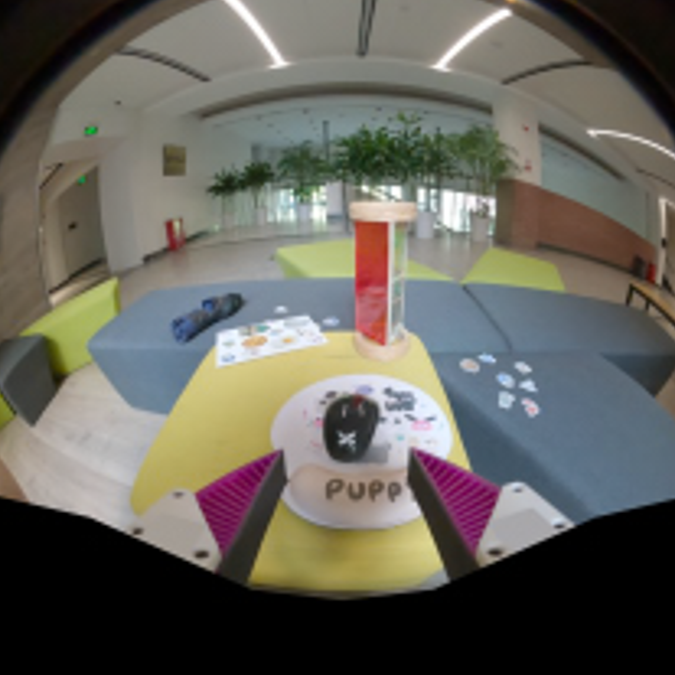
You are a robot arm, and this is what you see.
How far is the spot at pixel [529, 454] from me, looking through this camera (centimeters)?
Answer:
34
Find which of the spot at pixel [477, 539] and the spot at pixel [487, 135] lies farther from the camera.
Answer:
spot at pixel [487, 135]
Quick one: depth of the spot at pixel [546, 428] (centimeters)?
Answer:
36
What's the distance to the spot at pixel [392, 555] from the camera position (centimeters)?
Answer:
20
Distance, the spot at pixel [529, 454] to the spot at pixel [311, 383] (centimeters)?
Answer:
37
